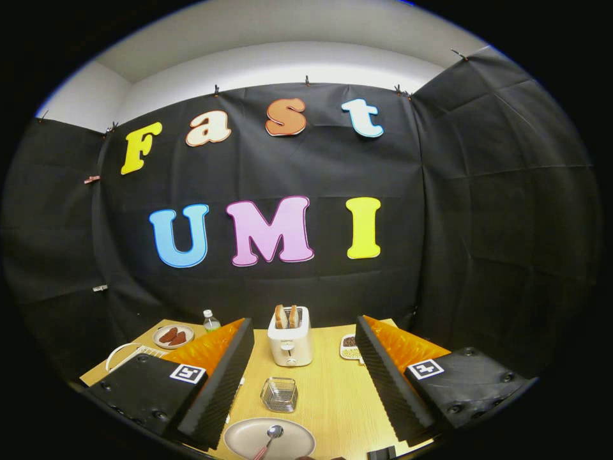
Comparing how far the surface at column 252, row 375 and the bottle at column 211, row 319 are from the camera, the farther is the bottle at column 211, row 319.
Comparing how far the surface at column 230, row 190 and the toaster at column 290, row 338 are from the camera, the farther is the surface at column 230, row 190.
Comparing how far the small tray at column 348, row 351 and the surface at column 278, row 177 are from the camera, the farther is the surface at column 278, row 177.
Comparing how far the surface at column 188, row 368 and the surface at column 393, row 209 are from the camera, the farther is the surface at column 393, row 209.
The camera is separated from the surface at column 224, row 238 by 0.823 meters.
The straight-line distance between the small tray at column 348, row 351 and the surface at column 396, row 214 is 0.694 meters.
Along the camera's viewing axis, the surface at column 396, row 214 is 0.910 meters out.
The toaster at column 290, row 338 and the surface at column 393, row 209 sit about 0.753 meters from each other.
